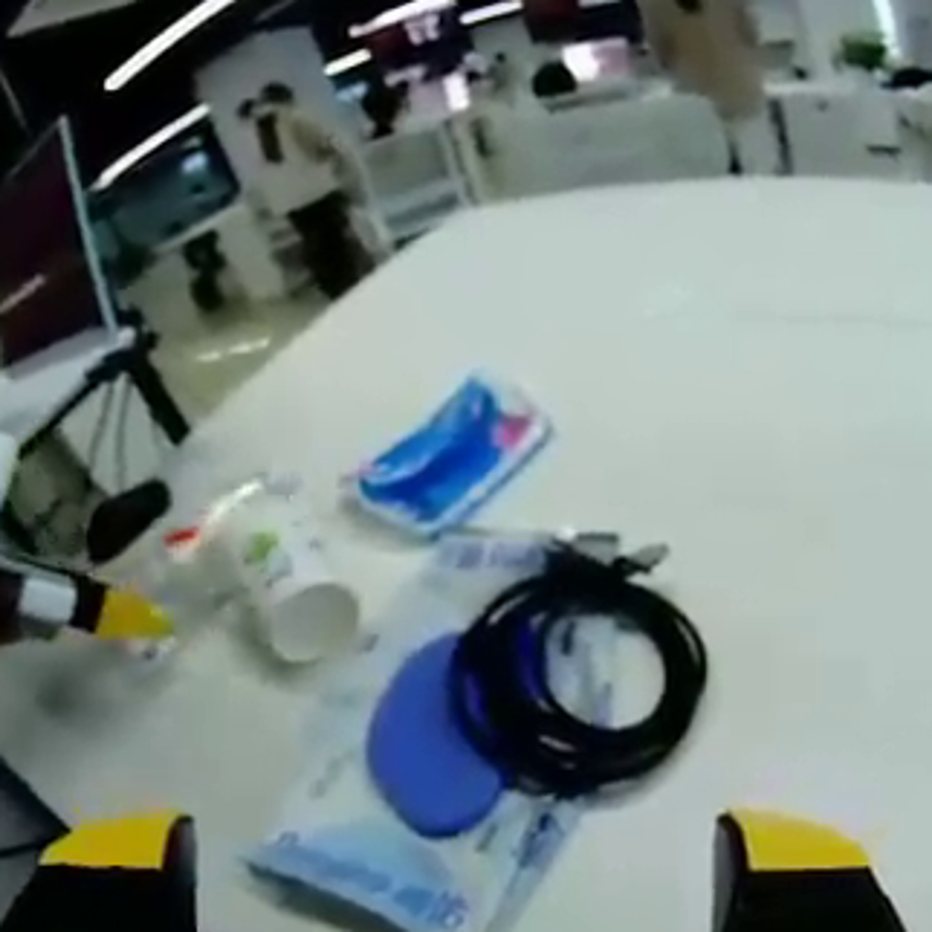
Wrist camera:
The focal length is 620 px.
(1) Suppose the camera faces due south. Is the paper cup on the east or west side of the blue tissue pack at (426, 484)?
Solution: east
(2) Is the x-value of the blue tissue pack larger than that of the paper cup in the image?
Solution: yes
